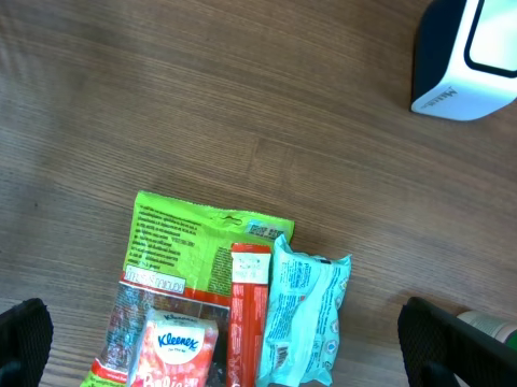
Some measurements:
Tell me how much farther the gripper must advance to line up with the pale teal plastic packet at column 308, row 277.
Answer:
~15.8 cm.
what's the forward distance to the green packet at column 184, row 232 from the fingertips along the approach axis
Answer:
~17.2 cm.
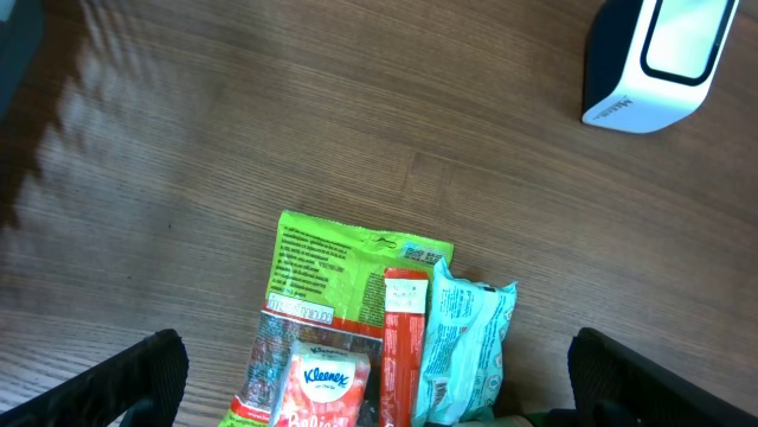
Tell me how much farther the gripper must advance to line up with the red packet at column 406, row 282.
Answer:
~16.6 cm.
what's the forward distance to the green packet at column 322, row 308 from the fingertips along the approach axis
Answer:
~14.8 cm.
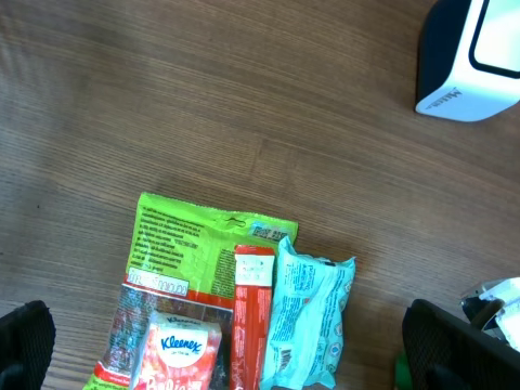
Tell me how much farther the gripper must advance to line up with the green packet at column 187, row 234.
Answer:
~17.2 cm.
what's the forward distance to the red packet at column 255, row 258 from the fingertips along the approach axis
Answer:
~16.6 cm.
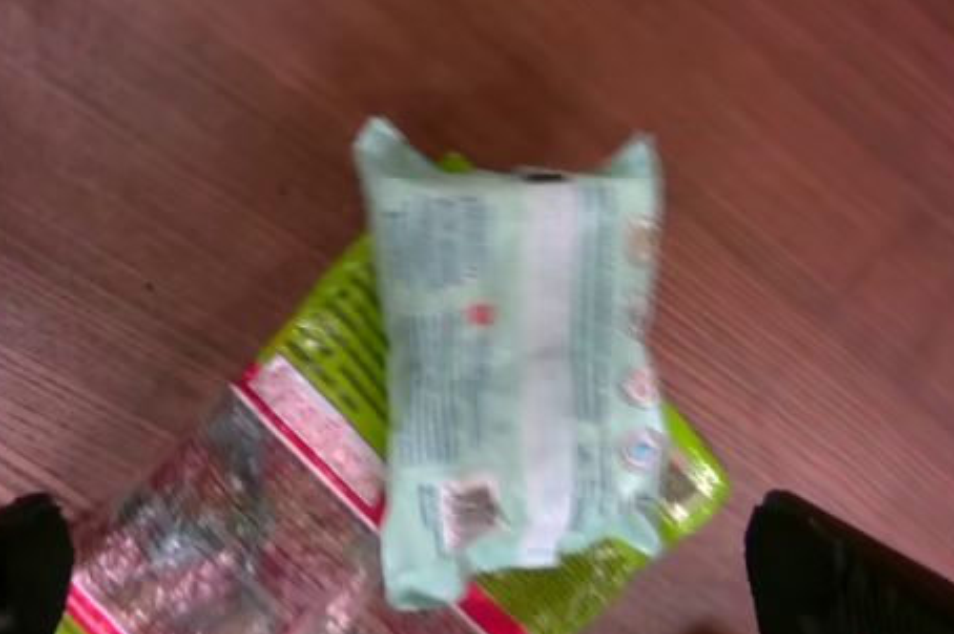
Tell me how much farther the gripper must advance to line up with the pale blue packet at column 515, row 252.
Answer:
~8.2 cm.
